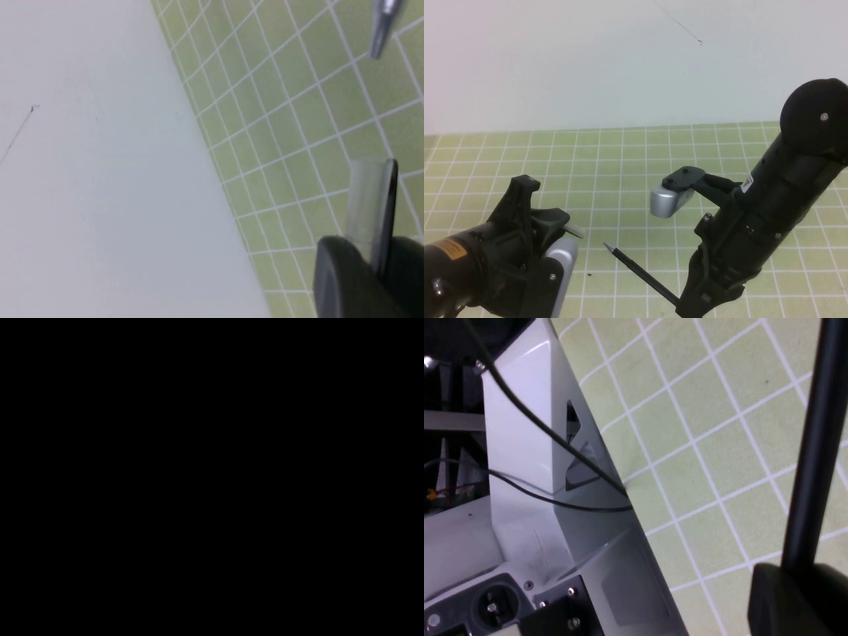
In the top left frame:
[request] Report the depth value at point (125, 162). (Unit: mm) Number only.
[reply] 506
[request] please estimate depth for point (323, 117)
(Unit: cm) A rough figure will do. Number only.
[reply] 37
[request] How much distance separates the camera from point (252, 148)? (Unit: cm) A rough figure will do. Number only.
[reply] 48
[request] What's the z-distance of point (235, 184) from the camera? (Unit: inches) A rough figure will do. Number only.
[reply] 21
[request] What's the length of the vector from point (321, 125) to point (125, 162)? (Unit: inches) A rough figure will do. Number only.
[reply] 10
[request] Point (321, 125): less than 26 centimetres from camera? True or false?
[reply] False
